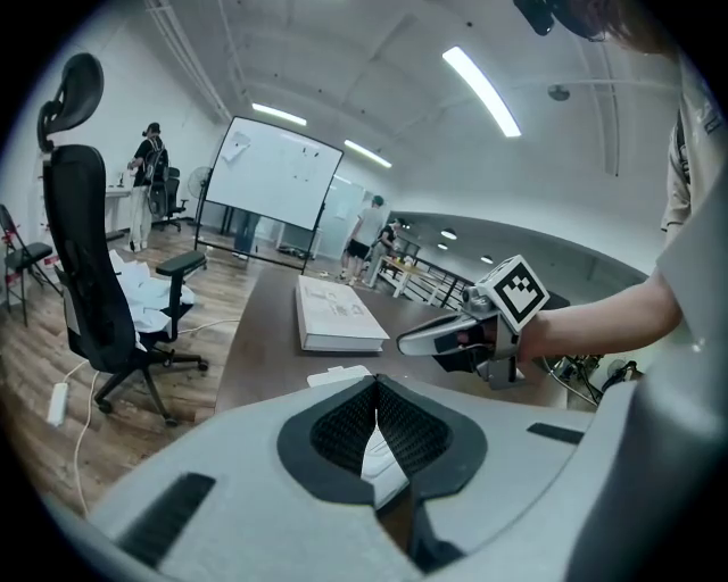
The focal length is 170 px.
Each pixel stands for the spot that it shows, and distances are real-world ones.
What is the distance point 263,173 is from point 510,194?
3.482 meters

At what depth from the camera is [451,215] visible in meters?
3.226

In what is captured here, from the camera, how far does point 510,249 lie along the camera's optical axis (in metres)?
3.626

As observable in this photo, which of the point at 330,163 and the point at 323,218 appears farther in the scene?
the point at 323,218

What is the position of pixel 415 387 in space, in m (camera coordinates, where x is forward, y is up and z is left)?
(0.091, -0.056, -0.027)

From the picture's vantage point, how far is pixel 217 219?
3.262 m

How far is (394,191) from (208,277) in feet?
17.155

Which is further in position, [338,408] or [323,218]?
[323,218]

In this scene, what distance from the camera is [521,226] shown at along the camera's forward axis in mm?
2019

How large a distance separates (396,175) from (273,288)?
5.714m

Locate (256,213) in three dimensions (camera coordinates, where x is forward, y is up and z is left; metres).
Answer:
(1.450, 0.776, 1.123)

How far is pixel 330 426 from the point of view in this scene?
0.061m

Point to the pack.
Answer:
(338, 374)

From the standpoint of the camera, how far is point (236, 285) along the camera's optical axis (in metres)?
1.683

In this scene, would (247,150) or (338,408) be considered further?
(247,150)

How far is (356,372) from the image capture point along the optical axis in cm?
22.1

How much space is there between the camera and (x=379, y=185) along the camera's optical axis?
15.579 ft

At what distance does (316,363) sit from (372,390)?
192 millimetres
